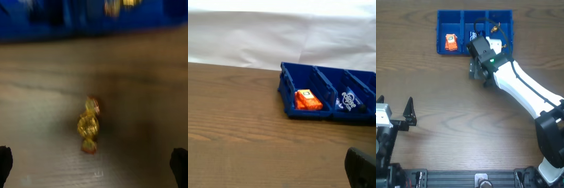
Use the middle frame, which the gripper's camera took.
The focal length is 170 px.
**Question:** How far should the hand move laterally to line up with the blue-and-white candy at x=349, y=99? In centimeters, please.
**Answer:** 20.1 centimeters to the right

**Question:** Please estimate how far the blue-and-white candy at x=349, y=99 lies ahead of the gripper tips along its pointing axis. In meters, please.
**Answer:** Around 0.312 meters

